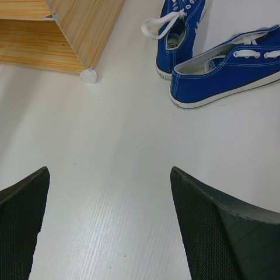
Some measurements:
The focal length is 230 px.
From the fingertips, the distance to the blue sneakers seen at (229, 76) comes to 31.3 cm.
